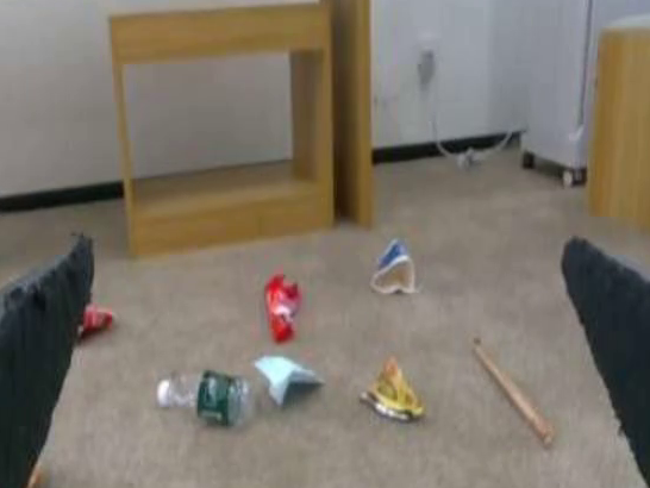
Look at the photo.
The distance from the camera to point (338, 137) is 69.7 inches.
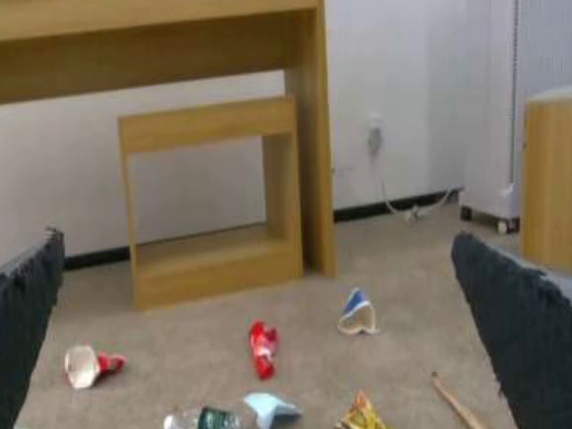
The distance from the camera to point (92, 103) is 78.6 inches.
